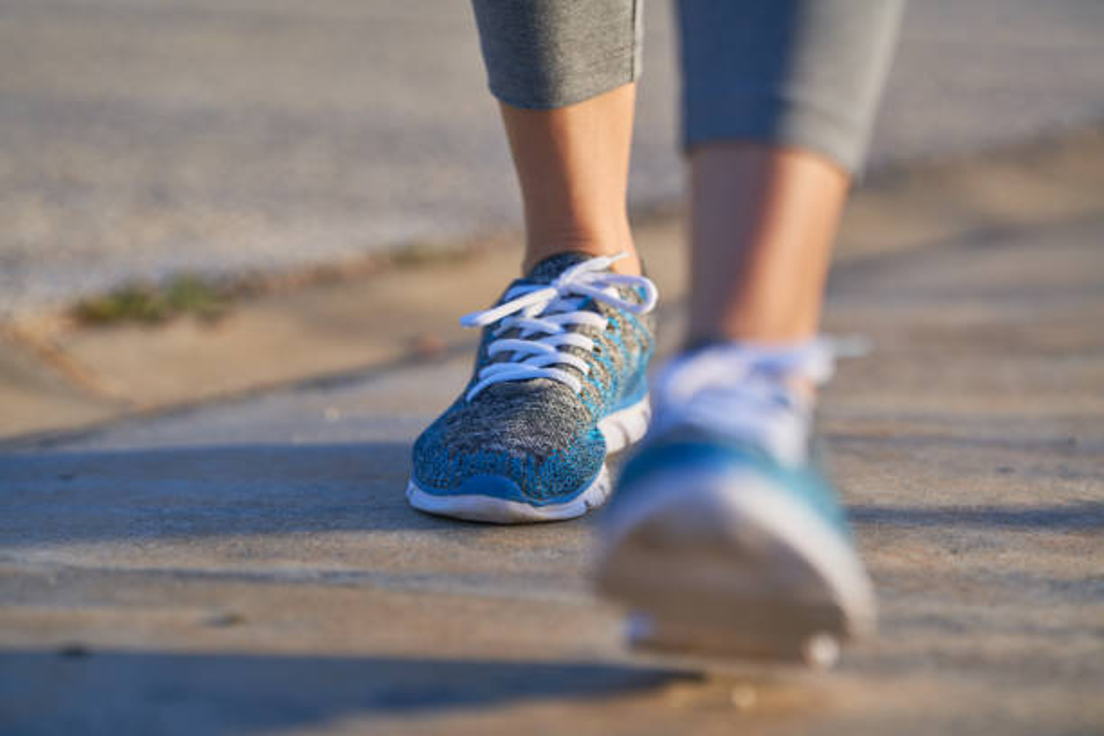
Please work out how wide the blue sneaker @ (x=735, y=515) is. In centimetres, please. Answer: I'd put it at 9.7cm.
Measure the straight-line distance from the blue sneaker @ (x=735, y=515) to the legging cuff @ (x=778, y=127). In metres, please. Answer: Estimated: 0.186m.
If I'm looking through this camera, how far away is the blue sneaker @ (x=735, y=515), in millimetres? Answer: That's 721mm.
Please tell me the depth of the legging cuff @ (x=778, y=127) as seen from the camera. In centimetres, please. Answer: Roughly 79.7cm.
